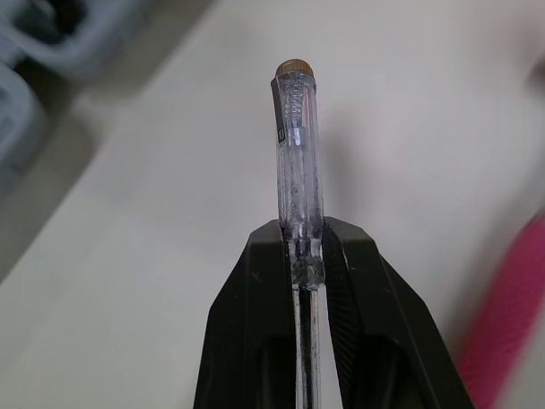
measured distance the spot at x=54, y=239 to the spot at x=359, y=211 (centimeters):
11.7
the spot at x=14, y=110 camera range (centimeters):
12.2
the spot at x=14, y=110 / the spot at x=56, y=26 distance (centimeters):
3.7
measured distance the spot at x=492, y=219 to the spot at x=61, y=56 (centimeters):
18.5
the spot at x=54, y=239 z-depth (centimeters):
12.8
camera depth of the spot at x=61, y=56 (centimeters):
12.8
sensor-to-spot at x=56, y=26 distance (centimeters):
13.2
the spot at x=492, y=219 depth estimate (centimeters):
15.0
